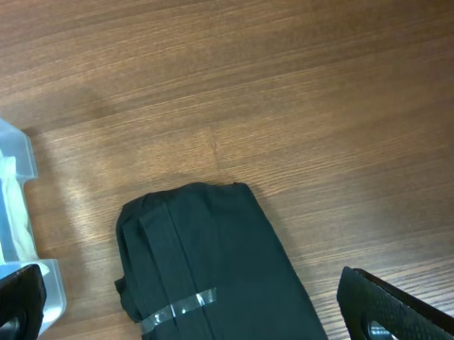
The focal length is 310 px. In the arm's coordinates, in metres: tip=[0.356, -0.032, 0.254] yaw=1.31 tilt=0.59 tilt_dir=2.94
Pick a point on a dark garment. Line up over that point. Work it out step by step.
Dark garment: at (198, 241)
Going straight down, the gripper lands at: (207, 237)
Offset right in the picture ≈ -0.009 m
Offset up in the picture ≈ -0.004 m
Picture right, in the arm's axes = (cos(yaw), sin(yaw)) = (cos(1.31), sin(1.31)) = (0.258, 0.966)
Picture up, in the arm's axes = (-sin(yaw), cos(yaw)) = (-0.966, 0.258)
Move = offset right × picture right + offset up × picture up = -0.009 × (0.258, 0.966) + (-0.004) × (-0.966, 0.258) = (0.002, -0.010) m
New position = tip + move = (0.356, -0.032) + (0.002, -0.010) = (0.358, -0.042) m
Length of the move = √(0.002² + (-0.010)²) = 0.010 m
Lined up before moving (within 0.02 m)? 0.010 < 0.02, so yes
